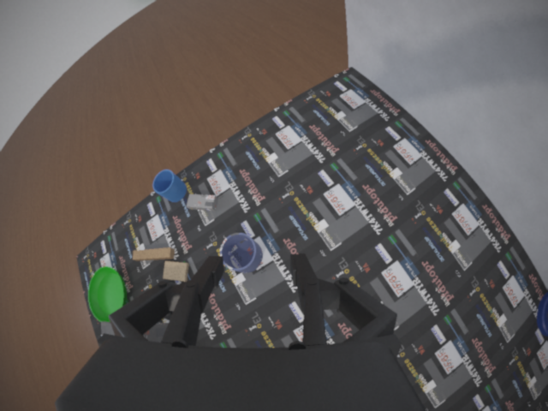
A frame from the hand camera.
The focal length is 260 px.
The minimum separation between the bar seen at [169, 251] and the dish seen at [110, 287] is 5cm.
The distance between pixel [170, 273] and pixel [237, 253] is 14cm.
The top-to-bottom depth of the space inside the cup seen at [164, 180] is 5cm.
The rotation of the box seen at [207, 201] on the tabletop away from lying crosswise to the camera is 8 deg.
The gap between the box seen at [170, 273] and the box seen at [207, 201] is 11cm.
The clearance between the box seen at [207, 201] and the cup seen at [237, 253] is 8cm.
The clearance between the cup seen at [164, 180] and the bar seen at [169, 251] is 10cm.
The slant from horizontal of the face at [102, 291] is 1 deg.
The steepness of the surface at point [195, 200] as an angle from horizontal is 0 deg.
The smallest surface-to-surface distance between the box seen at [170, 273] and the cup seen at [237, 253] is 9cm.
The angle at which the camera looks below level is 65 deg.
